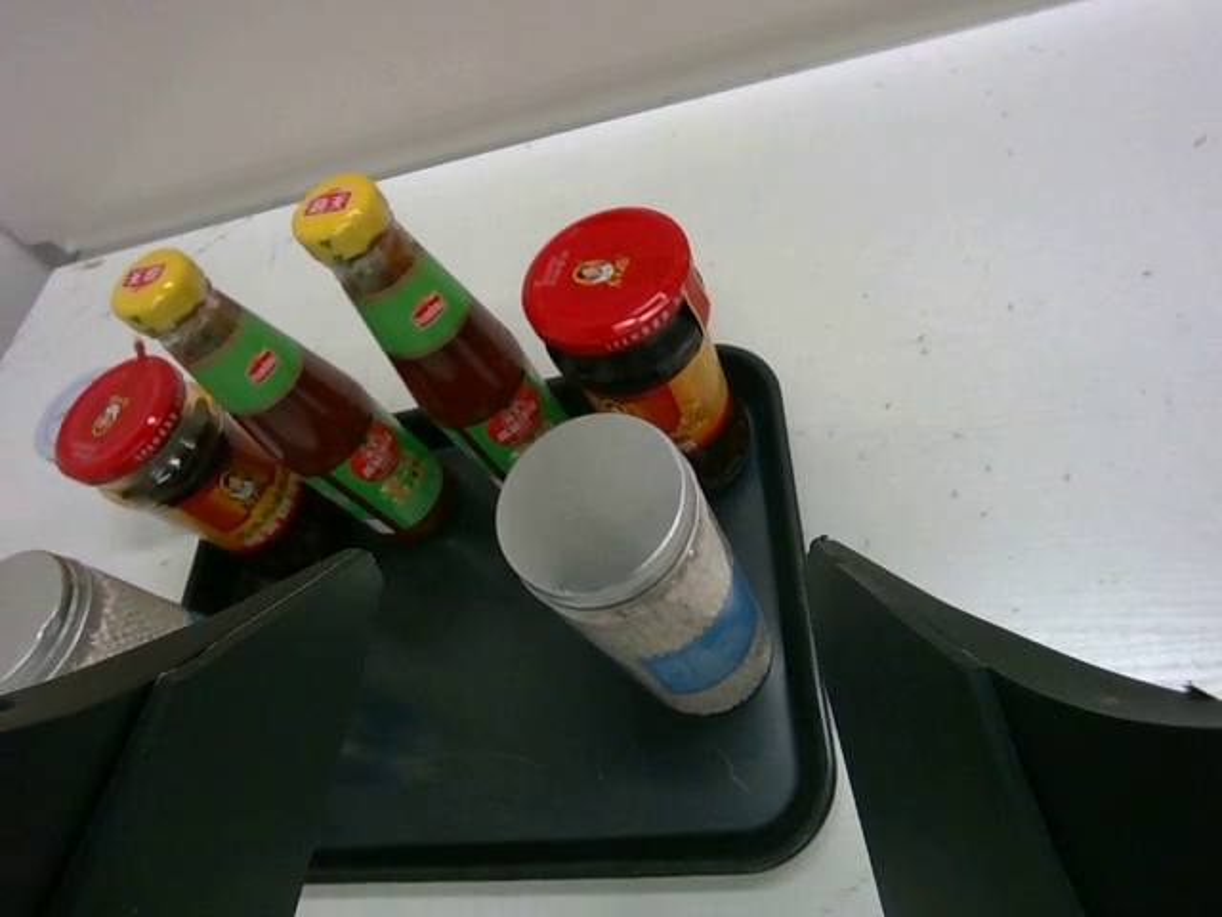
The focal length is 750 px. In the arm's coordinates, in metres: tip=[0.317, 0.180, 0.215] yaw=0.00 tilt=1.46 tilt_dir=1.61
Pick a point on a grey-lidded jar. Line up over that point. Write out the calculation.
Grey-lidded jar: at (608, 533)
Where the gripper would land: (767, 761)
Error right in the image ≈ -0.013 m
Error up in the image ≈ 0.031 m
Image right, in the arm's axes = (cos(yaw), sin(yaw)) = (cos(0.00), sin(0.00)) = (1.000, 0.000)
Image up, in the arm's axes = (-sin(yaw), cos(yaw)) = (0.000, 1.000)
Move = error right × image right + error up × image up = -0.013 × (1.000, 0.000) + 0.031 × (0.000, 1.000) = (-0.013, 0.031) m
New position = tip + move = (0.317, 0.180) + (-0.013, 0.031) = (0.304, 0.211) m
Distance to move = √((-0.013)² + 0.031²) = 0.034 m
Lined up already (within 0.02 m)? 0.034 ≥ 0.02, so no
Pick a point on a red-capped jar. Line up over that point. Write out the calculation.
Red-capped jar: at (613, 291)
Where the gripper would land: (767, 761)
Error right in the image ≈ -0.014 m
Error up in the image ≈ 0.134 m
Image right, in the arm's axes = (cos(yaw), sin(yaw)) = (cos(0.00), sin(0.00)) = (1.000, 0.000)
Image up, in the arm's axes = (-sin(yaw), cos(yaw)) = (0.000, 1.000)
Move = error right × image right + error up × image up = -0.014 × (1.000, 0.000) + 0.134 × (0.000, 1.000) = (-0.014, 0.134) m
New position = tip + move = (0.317, 0.180) + (-0.014, 0.134) = (0.303, 0.314) m
Distance to move = √((-0.014)² + 0.134²) = 0.135 m
Lined up already (within 0.02 m)? 0.135 ≥ 0.02, so no
